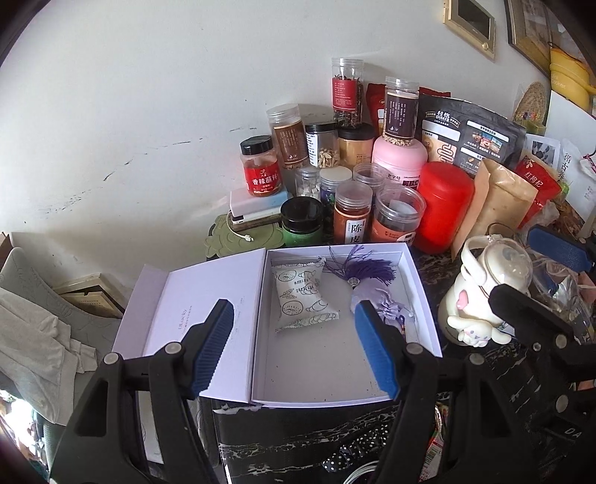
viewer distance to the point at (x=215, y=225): 50 centimeters.
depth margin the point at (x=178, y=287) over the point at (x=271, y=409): 13 centimeters.
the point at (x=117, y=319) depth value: 61 centimeters.
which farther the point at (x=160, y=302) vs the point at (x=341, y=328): The point at (x=160, y=302).
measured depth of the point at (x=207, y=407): 24 centimeters.
